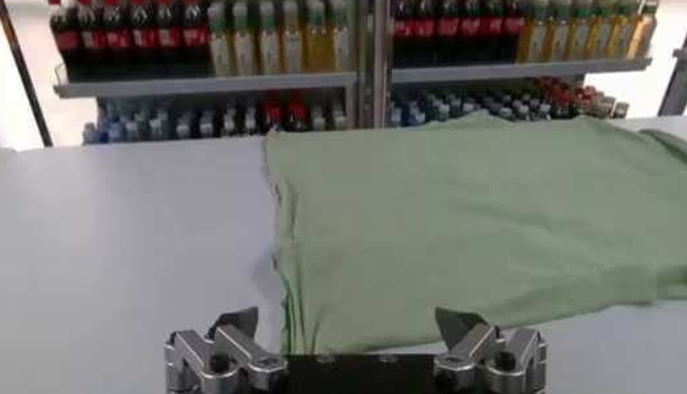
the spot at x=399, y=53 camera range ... 53.3 inches.
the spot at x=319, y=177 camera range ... 21.1 inches.
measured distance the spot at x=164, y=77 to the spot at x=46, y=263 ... 38.8 inches.
